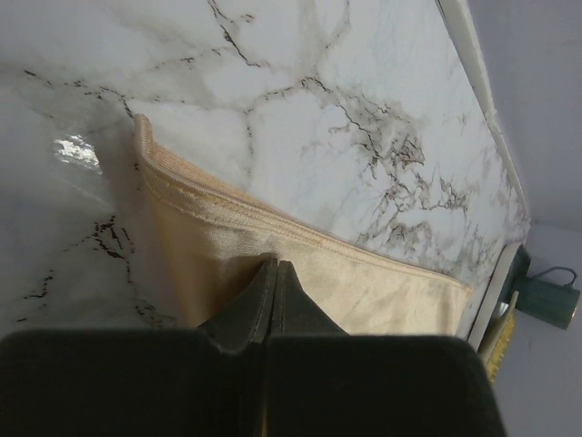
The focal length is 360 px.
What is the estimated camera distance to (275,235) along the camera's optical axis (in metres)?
0.145

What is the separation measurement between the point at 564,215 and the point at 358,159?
26.30 inches

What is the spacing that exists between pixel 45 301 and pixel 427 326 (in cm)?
33.8

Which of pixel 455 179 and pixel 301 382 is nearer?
pixel 301 382

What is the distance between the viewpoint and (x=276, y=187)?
0.142 metres

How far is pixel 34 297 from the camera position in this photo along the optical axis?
0.292 feet

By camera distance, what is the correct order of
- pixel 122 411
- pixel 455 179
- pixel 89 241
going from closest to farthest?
1. pixel 122 411
2. pixel 89 241
3. pixel 455 179

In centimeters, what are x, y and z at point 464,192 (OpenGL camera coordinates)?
(15.9, 2.8, -33.0)

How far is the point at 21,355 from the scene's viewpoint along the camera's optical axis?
32 millimetres

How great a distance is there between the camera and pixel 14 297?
0.086 meters

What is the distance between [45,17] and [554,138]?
0.444 meters

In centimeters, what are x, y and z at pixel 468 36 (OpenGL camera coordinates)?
(12.0, 12.7, -24.1)

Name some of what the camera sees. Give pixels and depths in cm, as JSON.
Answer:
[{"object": "napkin", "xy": [383, 282], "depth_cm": 24.3}]

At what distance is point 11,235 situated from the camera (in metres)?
0.082

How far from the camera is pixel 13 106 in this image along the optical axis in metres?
0.075

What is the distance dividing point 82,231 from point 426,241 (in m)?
0.259

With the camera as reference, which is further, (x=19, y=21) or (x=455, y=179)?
(x=455, y=179)

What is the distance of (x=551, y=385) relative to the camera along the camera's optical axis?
73.6cm
